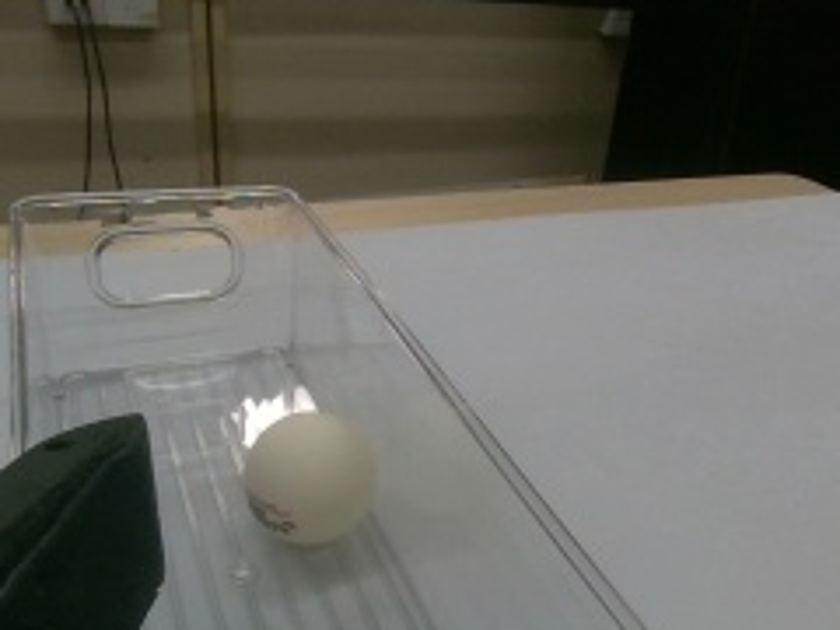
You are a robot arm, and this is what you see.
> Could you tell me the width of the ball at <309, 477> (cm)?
About 3.8cm across.
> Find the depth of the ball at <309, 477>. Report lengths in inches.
It's 9.0in away.
